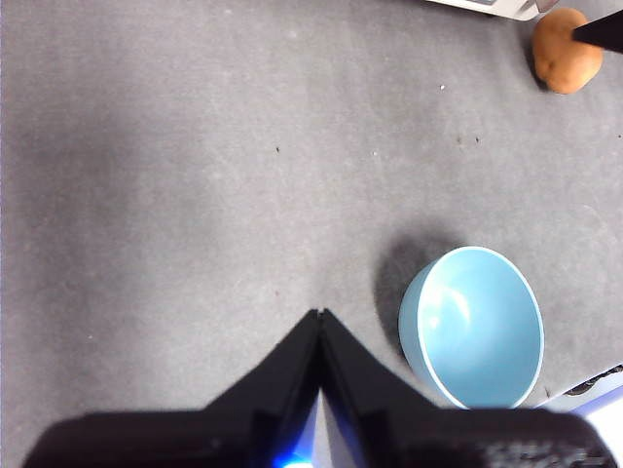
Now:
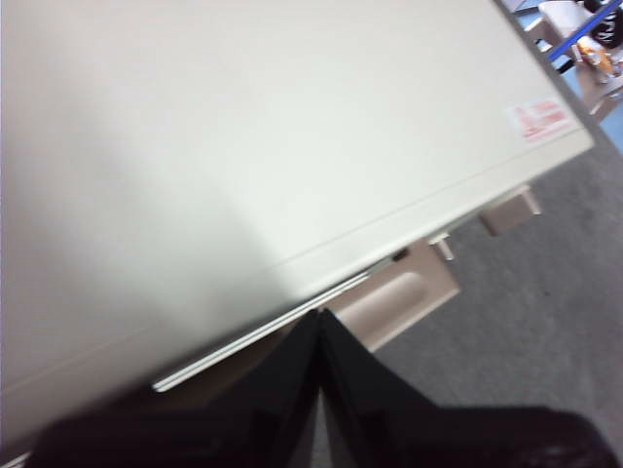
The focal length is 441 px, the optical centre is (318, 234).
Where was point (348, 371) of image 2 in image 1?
on the gripper
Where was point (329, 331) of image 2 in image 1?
on the gripper
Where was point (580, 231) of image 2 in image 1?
out of view
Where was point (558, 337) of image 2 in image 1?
out of view
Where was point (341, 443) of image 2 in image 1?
on the gripper
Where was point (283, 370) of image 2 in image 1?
on the gripper
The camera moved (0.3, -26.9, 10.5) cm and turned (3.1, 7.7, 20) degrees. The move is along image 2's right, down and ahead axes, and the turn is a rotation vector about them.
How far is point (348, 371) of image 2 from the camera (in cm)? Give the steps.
Match in image 1: it moves with the camera, so can't triangulate
Depth by eye ≈ 9.2 cm
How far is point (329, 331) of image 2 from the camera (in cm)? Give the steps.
Match in image 1: it moves with the camera, so can't triangulate
Depth by eye ≈ 11.3 cm
